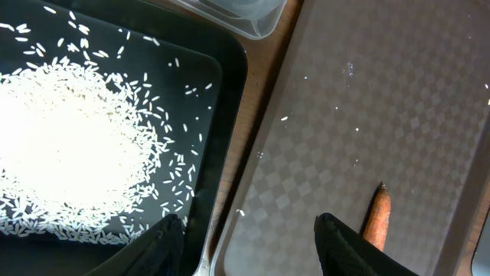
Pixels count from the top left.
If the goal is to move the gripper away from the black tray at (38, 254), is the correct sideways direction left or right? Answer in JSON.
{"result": "right"}
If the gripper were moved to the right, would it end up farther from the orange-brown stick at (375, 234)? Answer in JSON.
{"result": false}
